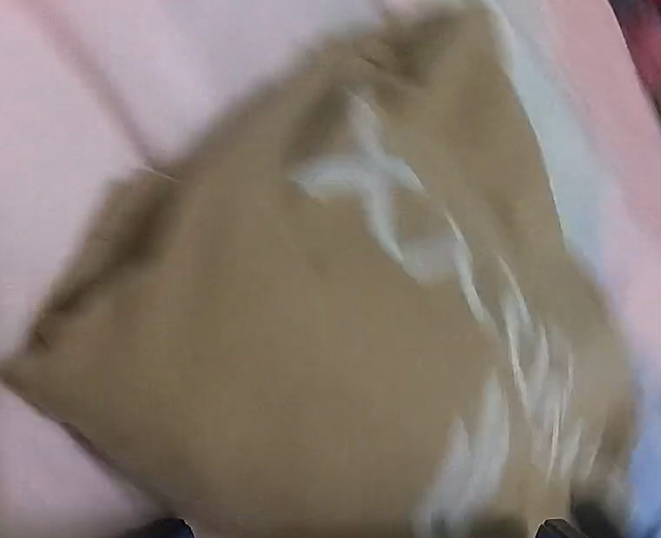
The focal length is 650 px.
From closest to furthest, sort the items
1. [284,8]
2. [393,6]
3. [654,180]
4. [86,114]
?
[86,114] < [284,8] < [393,6] < [654,180]

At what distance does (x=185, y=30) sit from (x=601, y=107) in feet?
1.242

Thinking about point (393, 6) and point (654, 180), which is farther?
point (654, 180)

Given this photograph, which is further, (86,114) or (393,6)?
(393,6)

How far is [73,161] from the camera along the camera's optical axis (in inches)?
5.06

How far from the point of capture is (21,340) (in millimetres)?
113

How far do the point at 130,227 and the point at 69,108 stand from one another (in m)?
0.030

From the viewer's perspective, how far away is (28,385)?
0.112 metres

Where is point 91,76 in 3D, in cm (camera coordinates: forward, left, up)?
(13.7, 5.4, 4.5)

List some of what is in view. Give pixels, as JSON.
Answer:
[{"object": "tan shirt", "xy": [310, 335]}]

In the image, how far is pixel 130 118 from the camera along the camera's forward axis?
142 mm

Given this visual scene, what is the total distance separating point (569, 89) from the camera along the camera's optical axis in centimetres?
40.3

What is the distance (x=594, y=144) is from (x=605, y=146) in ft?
0.087

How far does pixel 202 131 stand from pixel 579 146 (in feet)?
0.984

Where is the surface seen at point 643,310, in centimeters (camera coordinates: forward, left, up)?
(41.9, -21.9, -2.4)

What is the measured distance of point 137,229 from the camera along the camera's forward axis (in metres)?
0.138

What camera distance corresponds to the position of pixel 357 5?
229mm

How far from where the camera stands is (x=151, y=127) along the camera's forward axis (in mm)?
147
